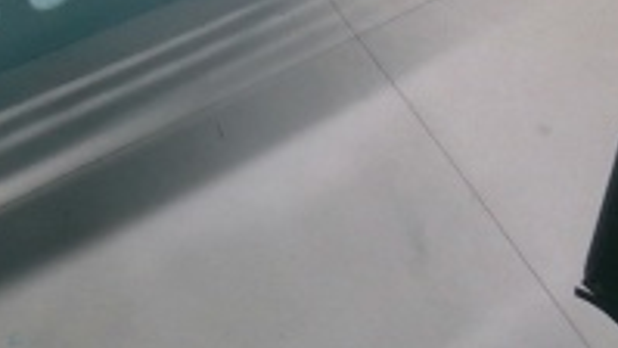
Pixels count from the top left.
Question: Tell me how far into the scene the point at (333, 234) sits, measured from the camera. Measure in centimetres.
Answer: 13.9

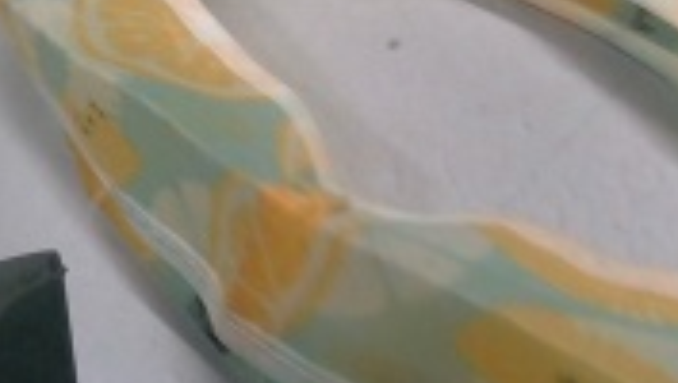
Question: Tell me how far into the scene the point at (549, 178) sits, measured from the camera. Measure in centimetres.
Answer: 18.0

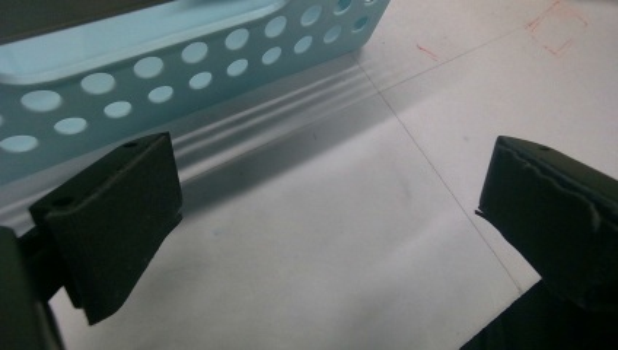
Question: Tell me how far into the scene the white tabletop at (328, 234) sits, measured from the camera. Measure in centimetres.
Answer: 12.7

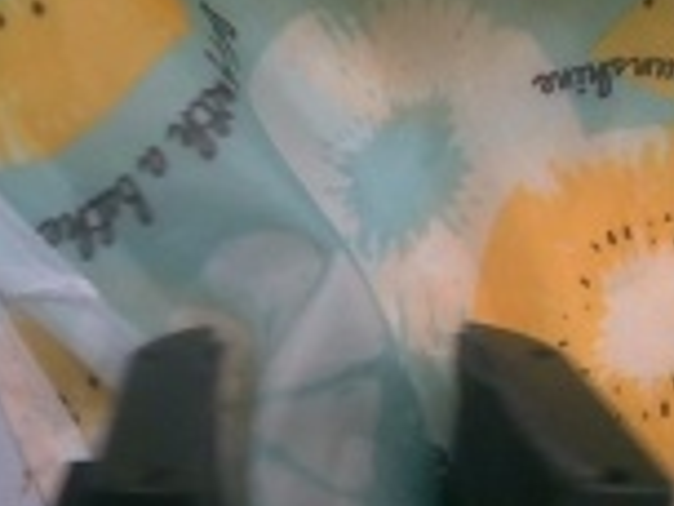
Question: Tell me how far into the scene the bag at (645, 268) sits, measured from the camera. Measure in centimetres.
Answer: 10.5

